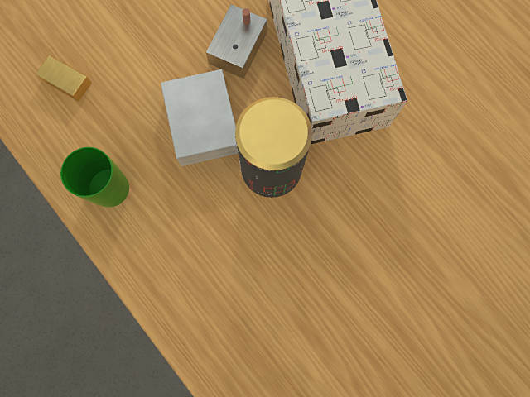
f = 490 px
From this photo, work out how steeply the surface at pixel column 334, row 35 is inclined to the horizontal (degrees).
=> about 0 degrees
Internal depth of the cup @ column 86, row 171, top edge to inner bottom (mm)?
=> about 67 mm
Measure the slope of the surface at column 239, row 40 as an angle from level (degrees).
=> about 1 degree
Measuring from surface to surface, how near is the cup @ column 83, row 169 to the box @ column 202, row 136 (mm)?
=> about 57 mm
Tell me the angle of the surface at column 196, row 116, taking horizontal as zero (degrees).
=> about 0 degrees
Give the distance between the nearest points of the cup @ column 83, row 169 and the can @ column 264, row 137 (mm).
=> about 119 mm
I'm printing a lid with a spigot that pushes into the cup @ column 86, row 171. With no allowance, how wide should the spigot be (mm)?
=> about 47 mm
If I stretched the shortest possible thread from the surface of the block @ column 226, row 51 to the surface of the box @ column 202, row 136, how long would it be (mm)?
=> about 12 mm
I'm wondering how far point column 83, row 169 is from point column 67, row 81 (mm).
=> about 109 mm
